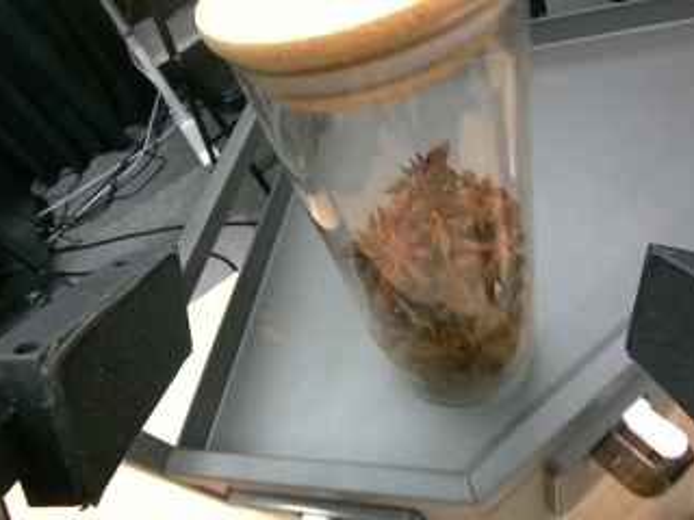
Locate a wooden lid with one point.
column 343, row 37
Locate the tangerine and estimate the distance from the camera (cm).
I don't see a tangerine.
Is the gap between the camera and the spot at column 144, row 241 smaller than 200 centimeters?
Yep
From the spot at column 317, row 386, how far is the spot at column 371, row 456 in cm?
I get 4.2 centimeters.
